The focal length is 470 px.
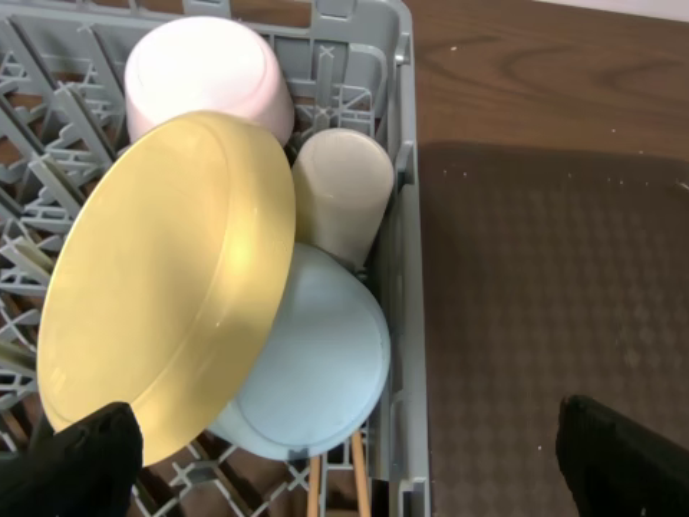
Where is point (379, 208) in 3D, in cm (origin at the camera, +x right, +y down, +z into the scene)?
(2.0, -2.8, 26.7)

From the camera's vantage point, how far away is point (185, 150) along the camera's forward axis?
0.22 metres

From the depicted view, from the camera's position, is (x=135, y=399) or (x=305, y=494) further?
(x=305, y=494)

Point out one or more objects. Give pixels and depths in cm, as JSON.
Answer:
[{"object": "round yellow plate", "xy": [168, 273], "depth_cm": 19.6}]

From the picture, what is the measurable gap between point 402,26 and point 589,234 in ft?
0.75

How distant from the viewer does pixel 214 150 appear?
0.21 meters

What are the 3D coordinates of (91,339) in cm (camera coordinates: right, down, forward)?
(-11.9, 3.8, 21.7)

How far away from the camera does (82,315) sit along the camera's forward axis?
23.0 centimetres

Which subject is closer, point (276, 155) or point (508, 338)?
point (276, 155)

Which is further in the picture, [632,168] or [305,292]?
[632,168]

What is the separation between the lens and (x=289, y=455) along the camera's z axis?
0.23m

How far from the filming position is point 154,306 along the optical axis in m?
0.19

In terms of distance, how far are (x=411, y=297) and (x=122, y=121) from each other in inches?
10.74

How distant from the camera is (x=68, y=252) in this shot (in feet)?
0.86

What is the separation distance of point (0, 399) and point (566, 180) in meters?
0.45

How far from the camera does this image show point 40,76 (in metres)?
0.35

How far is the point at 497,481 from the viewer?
306mm

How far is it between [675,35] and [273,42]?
45.4 cm
